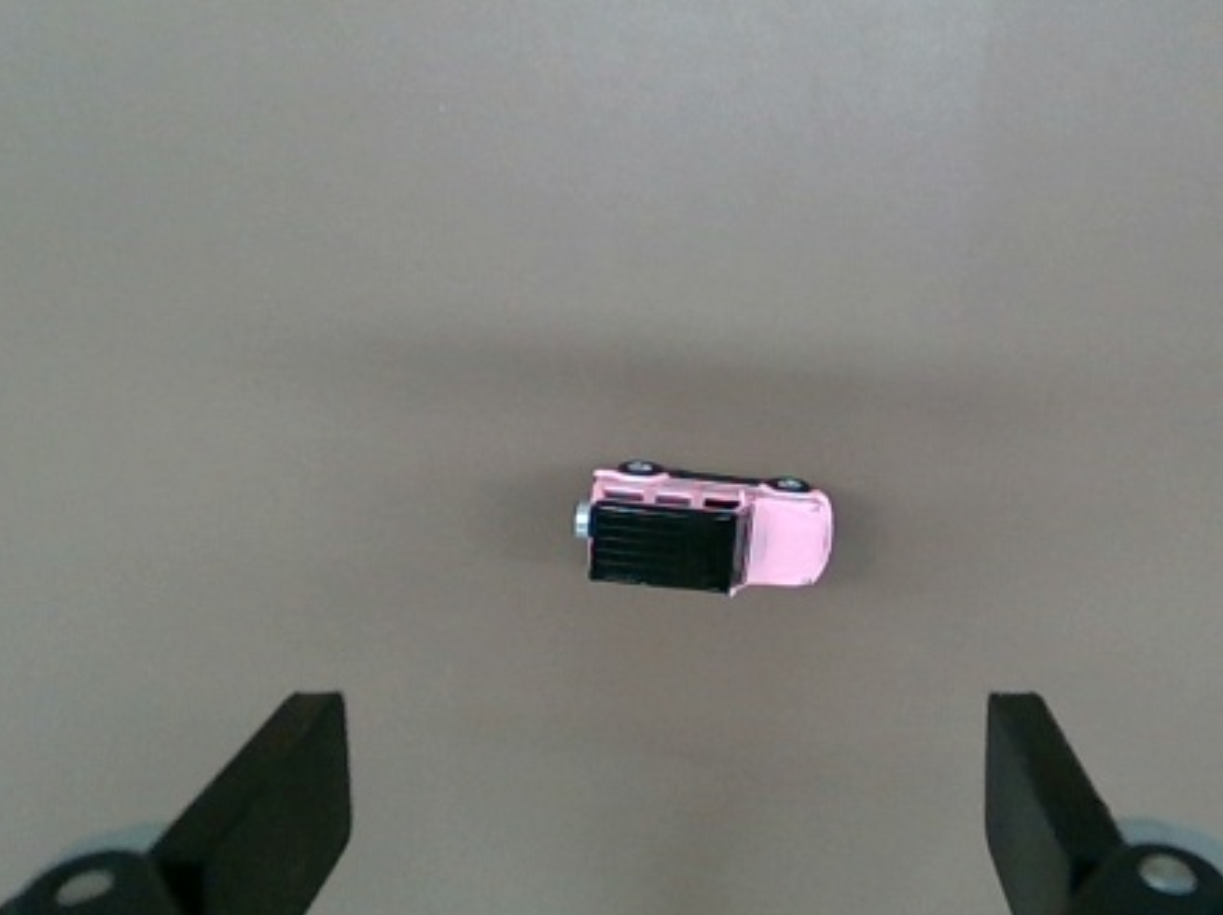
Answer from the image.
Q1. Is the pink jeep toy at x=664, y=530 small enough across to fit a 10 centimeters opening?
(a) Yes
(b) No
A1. a

